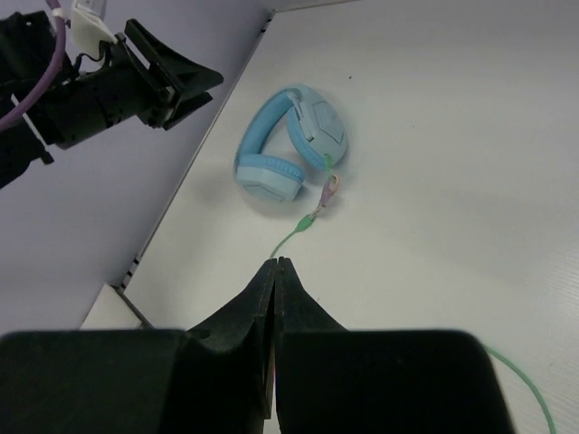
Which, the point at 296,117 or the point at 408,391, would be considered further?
the point at 296,117

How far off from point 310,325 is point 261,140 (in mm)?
562

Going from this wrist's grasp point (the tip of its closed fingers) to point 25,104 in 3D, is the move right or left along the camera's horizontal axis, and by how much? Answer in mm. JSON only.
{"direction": "left", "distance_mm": 230}

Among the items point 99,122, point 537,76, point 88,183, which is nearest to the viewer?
point 99,122

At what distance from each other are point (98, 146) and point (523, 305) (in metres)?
0.727

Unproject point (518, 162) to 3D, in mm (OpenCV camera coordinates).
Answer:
(248, -63, 386)

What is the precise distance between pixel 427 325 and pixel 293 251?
21.0cm

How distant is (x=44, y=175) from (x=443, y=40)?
70.3 centimetres

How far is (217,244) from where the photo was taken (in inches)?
24.42

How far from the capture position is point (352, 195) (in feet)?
1.629

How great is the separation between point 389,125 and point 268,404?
49.6cm

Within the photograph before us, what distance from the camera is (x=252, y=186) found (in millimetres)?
521

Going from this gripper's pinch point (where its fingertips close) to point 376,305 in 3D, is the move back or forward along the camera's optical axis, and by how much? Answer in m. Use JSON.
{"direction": "forward", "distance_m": 0.269}

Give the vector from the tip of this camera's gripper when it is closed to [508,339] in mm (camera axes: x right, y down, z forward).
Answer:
(210, 93, 183)

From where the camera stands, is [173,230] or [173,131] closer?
[173,230]

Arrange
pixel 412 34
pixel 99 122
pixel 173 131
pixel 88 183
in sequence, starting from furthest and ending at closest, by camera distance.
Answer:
1. pixel 173 131
2. pixel 88 183
3. pixel 412 34
4. pixel 99 122

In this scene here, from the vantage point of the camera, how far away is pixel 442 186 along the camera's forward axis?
426 mm

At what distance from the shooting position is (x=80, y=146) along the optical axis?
2.197ft

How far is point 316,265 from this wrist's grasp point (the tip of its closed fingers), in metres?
0.344

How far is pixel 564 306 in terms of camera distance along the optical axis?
0.318 metres

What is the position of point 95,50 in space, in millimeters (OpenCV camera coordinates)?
(-215, -186, 388)

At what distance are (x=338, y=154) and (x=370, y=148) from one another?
0.169ft

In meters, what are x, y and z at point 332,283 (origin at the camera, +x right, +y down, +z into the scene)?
(0.053, 0.082, 0.463)

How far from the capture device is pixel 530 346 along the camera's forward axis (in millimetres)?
321

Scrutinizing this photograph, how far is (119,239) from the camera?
0.773 m

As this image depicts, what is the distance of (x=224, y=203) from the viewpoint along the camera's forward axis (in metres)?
0.652

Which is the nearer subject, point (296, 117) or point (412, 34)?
point (296, 117)
